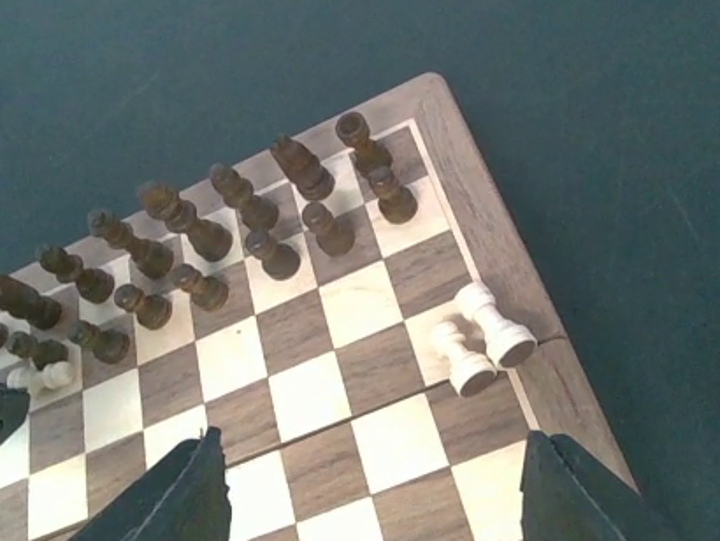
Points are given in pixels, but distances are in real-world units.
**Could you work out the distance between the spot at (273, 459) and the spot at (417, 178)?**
approximately 13.0 cm

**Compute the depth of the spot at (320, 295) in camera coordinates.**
approximately 29.0 cm

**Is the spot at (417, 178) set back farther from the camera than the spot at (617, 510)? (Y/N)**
Y

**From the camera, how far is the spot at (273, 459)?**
approximately 26.8 cm

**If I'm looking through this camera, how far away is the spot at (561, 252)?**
approximately 28.6 cm

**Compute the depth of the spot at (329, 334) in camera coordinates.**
approximately 28.2 cm

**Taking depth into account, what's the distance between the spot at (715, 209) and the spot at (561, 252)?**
approximately 6.1 cm

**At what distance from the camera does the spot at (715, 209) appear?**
approximately 27.0 cm

